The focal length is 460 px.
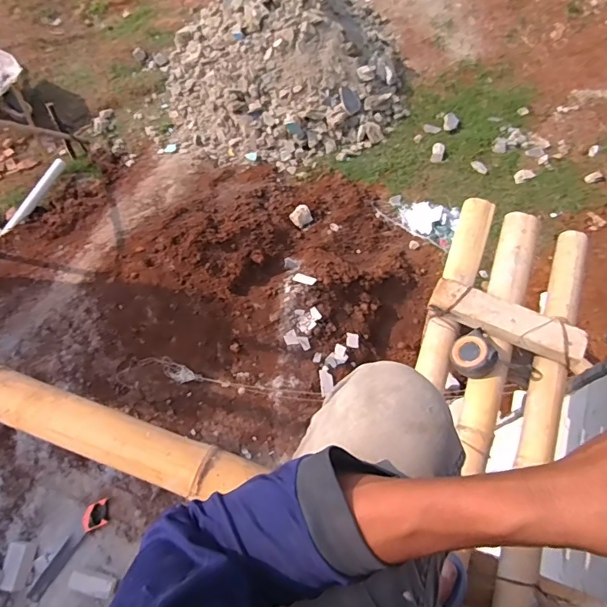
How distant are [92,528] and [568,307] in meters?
2.462

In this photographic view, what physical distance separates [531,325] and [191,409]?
85.55 inches

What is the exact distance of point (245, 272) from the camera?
294.4cm

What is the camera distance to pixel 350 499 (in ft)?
0.999

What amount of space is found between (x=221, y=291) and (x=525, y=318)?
2189 mm

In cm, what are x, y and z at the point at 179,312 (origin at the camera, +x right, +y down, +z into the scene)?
(-75.3, 5.4, 281.0)

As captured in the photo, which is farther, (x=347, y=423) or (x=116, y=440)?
(x=116, y=440)

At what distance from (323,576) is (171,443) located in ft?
1.838

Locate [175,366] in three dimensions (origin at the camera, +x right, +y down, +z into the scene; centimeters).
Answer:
(-74.6, 36.6, 270.3)

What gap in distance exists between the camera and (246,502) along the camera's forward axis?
33.8cm

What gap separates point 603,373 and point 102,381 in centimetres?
245.9

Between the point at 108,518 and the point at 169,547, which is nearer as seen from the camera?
the point at 169,547

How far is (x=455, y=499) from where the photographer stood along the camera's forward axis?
0.886ft

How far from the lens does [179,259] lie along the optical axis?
2.831 meters

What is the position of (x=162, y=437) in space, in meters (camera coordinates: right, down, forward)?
(-0.247, 0.235, 0.817)

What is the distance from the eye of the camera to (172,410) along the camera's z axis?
259.8 centimetres

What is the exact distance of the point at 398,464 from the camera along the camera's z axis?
34.9 centimetres

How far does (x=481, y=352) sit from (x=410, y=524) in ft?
1.749

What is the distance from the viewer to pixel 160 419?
8.457 ft

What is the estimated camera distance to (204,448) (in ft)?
2.637

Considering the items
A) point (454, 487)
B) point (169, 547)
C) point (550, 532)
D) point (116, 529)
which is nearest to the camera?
point (550, 532)

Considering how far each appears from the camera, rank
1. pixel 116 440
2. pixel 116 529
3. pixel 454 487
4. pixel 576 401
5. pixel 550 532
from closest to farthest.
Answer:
pixel 550 532 → pixel 454 487 → pixel 116 440 → pixel 576 401 → pixel 116 529

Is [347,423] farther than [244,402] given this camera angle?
No
